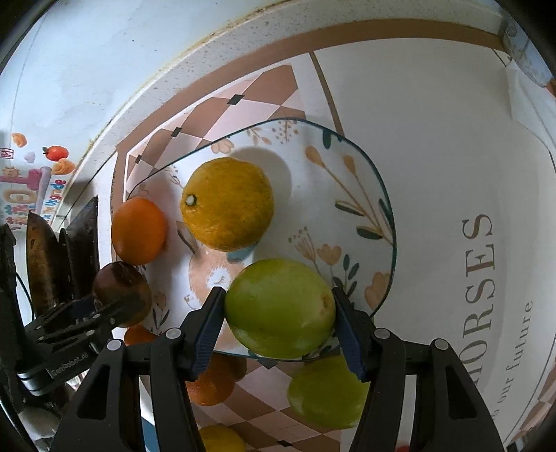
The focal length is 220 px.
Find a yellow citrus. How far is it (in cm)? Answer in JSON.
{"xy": [228, 203], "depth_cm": 10.5}
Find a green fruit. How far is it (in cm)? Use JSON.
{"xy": [278, 313], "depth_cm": 8.3}
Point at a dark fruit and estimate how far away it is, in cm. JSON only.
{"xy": [121, 288], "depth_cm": 14.1}
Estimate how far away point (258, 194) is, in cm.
11.2
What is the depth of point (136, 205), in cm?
15.8
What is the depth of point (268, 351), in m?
0.088
